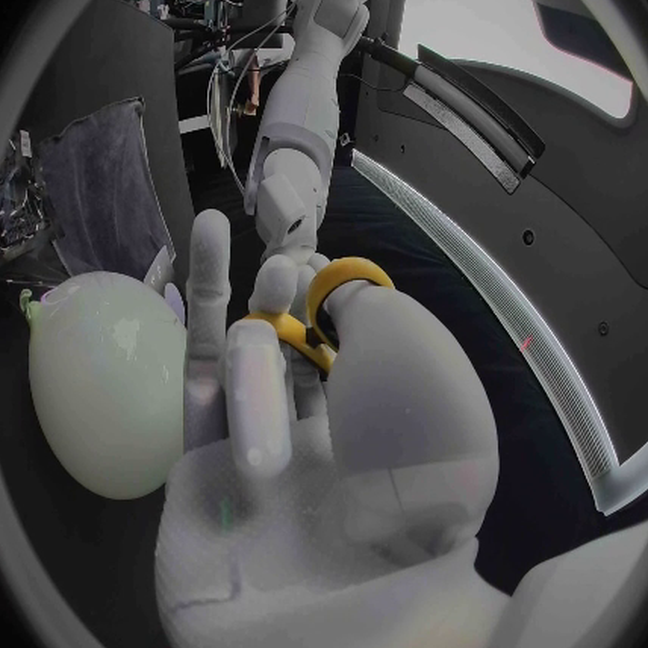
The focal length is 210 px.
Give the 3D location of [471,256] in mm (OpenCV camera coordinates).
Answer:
(1045, -381, 1181)

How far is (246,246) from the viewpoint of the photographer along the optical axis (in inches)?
47.14

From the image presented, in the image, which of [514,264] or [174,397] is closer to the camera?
[174,397]

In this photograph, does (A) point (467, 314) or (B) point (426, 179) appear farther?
(B) point (426, 179)

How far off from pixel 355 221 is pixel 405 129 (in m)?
1.012

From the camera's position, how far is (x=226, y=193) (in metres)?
1.679

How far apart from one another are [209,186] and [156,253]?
1.968 metres

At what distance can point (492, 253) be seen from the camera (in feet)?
3.387

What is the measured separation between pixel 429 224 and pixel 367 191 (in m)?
0.773

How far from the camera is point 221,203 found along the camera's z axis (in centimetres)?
153.3

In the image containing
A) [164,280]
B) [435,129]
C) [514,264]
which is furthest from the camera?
[435,129]

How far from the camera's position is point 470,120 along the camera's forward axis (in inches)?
11.67

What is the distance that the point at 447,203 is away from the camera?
130.5 centimetres

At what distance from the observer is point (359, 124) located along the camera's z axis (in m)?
2.174

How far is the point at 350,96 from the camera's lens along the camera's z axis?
6.571ft

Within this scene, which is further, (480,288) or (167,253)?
(480,288)

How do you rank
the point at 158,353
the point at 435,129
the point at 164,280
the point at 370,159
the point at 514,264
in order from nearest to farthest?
the point at 158,353 → the point at 164,280 → the point at 514,264 → the point at 435,129 → the point at 370,159

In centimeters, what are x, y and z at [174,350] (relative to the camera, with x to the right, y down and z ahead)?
(-11.8, 1.7, 13.6)

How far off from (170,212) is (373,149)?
237.9cm

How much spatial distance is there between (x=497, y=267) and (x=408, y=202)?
97.0 centimetres

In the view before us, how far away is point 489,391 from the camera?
2.657 feet

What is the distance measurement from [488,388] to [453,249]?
893mm

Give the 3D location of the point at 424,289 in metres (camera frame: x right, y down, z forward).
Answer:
(0.627, -0.169, 1.167)
